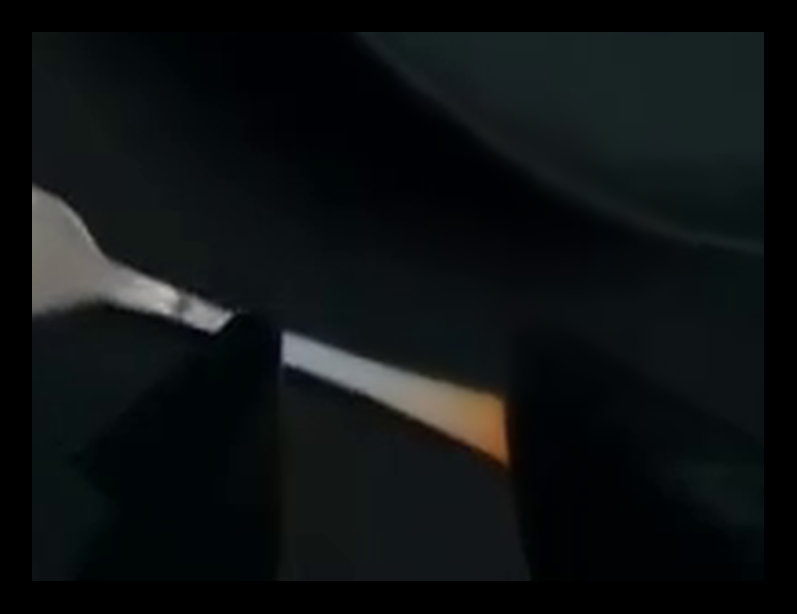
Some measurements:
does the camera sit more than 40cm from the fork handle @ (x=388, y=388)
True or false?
False

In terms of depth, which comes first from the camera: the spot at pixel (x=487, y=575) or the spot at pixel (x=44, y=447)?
spot at pixel (x=44, y=447)

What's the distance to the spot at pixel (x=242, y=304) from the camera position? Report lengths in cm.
19.0

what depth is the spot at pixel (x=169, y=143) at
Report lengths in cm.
18.3

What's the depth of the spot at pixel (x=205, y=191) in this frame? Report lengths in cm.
18.7

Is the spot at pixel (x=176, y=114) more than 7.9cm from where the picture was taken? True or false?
True

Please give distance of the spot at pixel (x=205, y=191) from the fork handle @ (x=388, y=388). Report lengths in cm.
4.7

